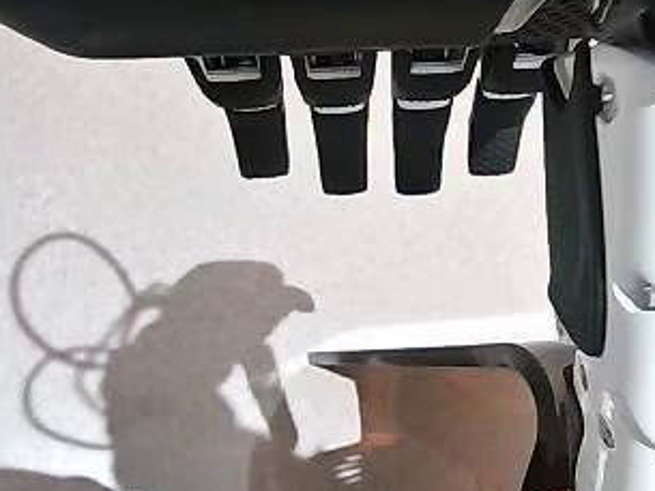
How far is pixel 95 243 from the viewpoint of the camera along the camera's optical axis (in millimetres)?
546

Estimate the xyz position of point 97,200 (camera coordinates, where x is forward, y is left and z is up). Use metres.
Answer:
(0.557, 0.178, 0.036)

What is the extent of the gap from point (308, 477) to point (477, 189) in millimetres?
303

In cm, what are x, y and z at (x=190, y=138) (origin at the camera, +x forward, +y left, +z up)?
(59.4, 11.5, 9.1)

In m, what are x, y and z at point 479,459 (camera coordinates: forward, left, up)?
(0.565, -0.126, -0.176)

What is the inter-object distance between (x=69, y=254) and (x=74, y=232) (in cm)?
1.7

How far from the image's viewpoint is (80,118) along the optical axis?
574 millimetres

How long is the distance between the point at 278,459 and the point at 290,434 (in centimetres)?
2.1

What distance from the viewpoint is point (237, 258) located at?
0.571m

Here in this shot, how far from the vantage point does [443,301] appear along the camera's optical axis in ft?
1.984

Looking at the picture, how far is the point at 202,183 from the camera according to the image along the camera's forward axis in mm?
584

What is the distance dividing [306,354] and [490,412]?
166mm

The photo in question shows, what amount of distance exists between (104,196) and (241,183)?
0.109m

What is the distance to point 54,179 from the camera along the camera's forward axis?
55.4 centimetres

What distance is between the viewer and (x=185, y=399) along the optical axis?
0.526m

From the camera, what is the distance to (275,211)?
59.3 centimetres

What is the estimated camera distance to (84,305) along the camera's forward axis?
529 mm
